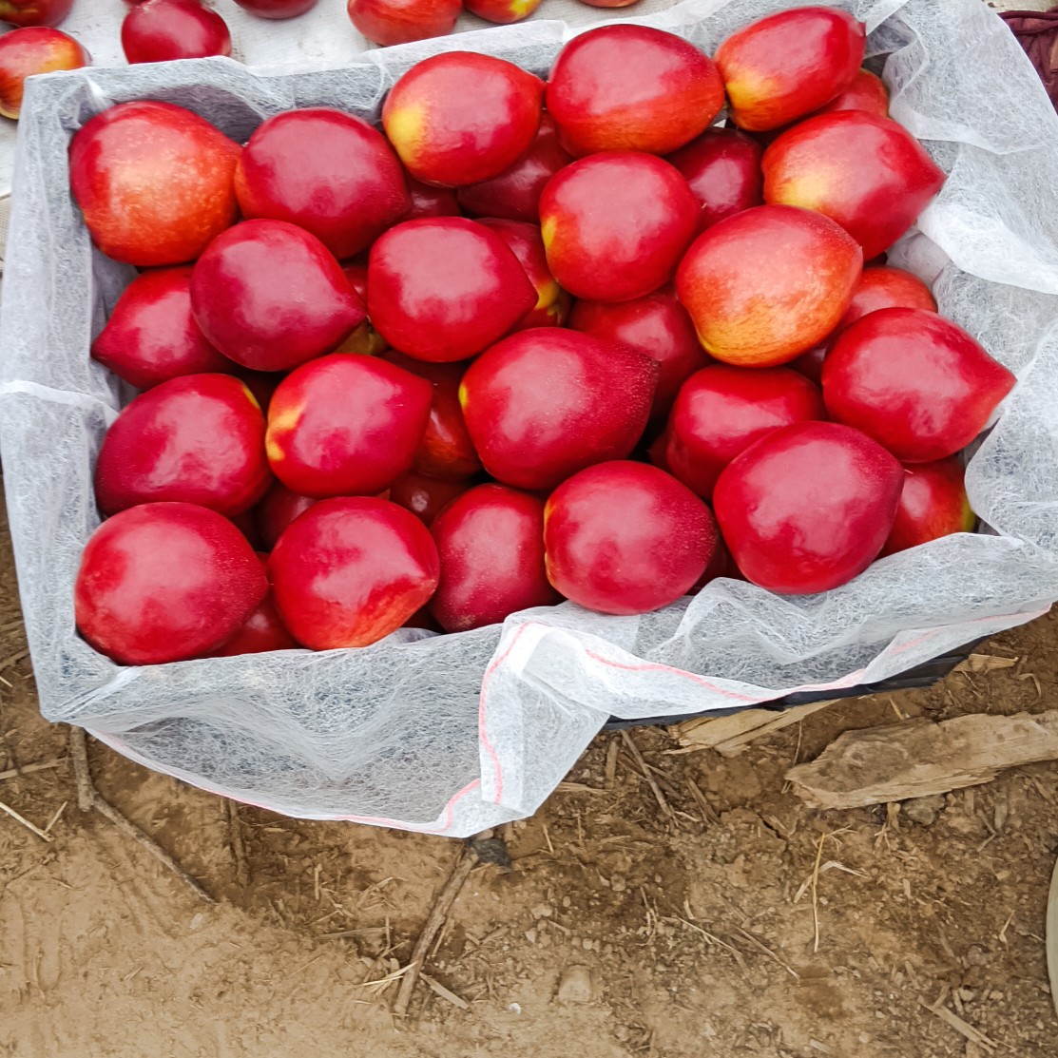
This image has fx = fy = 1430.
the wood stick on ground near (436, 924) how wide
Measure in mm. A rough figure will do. 7 mm
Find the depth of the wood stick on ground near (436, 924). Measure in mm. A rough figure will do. 628 mm
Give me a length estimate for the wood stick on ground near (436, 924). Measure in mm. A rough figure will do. 90 mm
